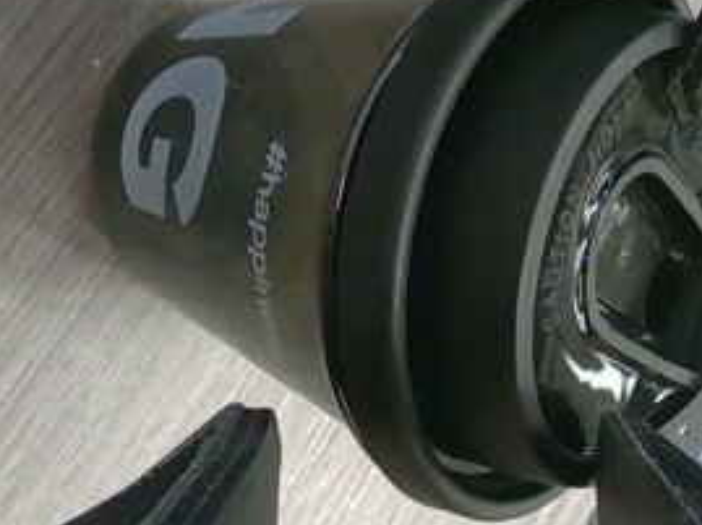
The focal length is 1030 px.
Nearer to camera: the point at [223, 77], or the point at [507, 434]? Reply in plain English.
It's the point at [507, 434].

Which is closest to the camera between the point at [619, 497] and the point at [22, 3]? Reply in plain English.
The point at [619, 497] is closer to the camera.

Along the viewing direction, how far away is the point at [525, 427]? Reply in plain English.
The depth is 13.1 centimeters.

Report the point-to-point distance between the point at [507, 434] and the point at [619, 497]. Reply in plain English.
Estimated: 1.7 centimeters.

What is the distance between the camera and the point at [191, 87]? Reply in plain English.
About 17.2 centimeters from the camera.

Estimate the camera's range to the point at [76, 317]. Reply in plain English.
Looks like 21.5 centimeters.

